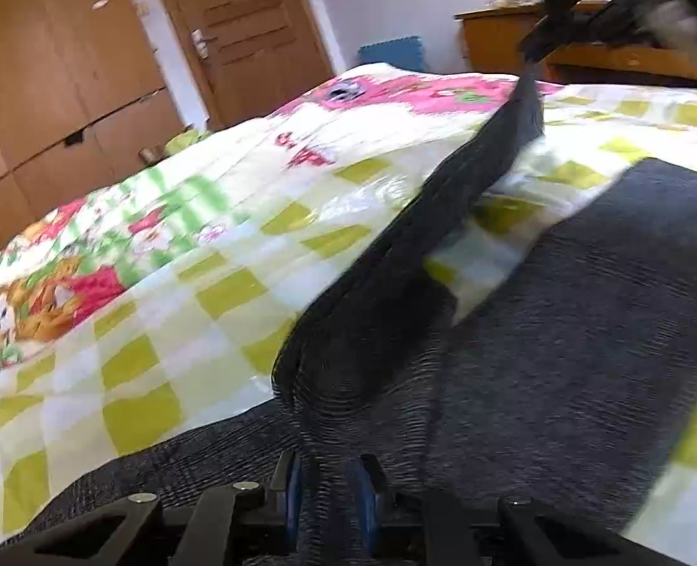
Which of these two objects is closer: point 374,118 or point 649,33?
point 649,33

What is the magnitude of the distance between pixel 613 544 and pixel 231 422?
0.213m

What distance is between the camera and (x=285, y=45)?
2.900 metres

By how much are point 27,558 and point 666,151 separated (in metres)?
0.608

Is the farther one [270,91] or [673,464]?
[270,91]

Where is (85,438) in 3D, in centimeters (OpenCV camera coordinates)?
(-18.2, 10.2, 28.1)

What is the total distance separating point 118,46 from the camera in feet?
6.217

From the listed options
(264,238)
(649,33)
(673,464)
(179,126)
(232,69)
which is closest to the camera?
(673,464)

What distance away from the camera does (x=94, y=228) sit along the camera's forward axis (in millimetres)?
858

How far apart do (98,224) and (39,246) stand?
0.517ft

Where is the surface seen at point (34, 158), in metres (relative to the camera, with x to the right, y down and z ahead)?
(-1.413, -0.624, 1.807)

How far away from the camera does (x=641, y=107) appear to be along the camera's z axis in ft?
2.033

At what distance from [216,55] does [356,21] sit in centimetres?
90.8

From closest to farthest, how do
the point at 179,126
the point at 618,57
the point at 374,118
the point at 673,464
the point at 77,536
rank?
the point at 77,536
the point at 673,464
the point at 374,118
the point at 618,57
the point at 179,126

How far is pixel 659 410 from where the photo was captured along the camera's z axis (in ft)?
0.588

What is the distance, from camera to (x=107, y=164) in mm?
2009

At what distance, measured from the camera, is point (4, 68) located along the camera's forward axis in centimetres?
161.1

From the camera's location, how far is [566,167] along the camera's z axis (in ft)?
1.461

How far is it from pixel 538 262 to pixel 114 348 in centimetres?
36.9

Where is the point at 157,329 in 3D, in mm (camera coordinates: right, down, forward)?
(-173, 39, 410)

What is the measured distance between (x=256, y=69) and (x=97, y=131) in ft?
4.105

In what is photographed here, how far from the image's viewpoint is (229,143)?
1013 mm

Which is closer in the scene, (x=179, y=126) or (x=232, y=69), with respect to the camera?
(x=179, y=126)
